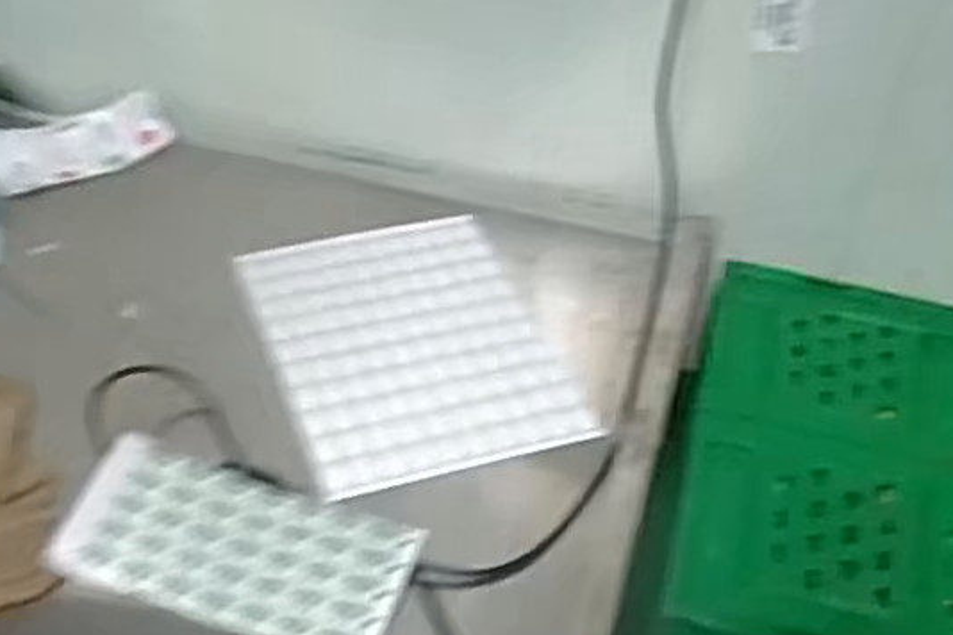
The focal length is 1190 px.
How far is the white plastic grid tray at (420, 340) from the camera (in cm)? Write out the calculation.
Edges: (279, 391), (548, 325)
Real span: about 21.6 cm
Span in the image = sqrt((548 - 279)^2 + (391 - 325)^2) = 277 px
Distance from the camera = focal length * real span / span in the image = 1190 * 21.6 / 277 = 92.8 cm
